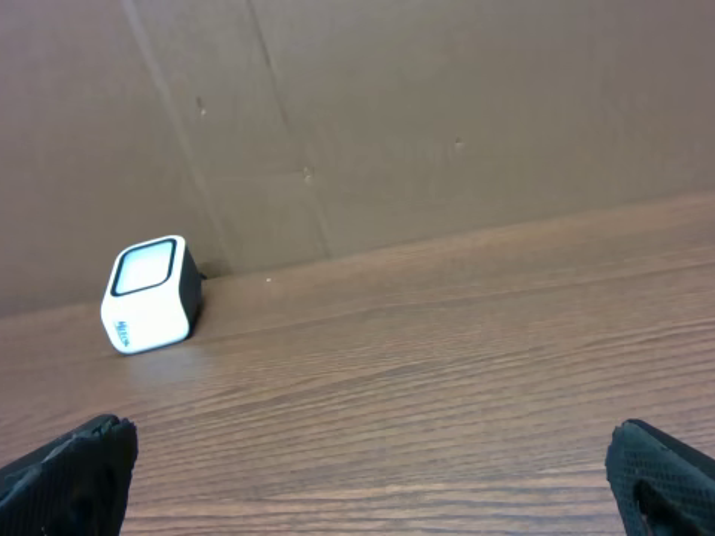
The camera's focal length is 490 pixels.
[INFO] pixel (607, 93) observed depth: 525 mm
[INFO] point-to-point distance pixel (539, 367)–pixel (250, 40): 467 mm
[INFO] camera depth of pixel (539, 367): 365 mm
